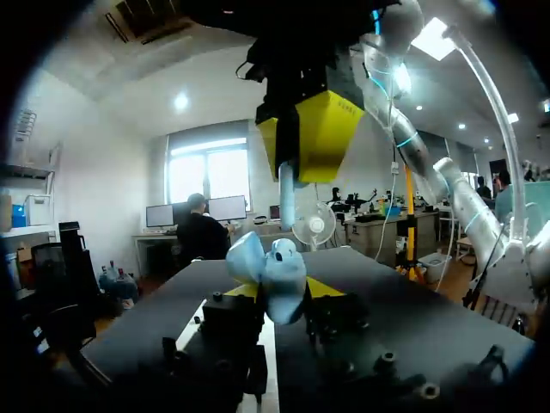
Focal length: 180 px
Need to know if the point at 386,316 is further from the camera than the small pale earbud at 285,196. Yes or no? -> yes
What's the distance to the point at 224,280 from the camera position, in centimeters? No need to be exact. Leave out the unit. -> 49
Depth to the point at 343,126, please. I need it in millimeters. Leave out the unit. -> 66
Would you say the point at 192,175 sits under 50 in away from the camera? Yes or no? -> no
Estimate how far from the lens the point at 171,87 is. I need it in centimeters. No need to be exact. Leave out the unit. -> 157
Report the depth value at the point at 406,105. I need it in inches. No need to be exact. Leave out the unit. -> 88
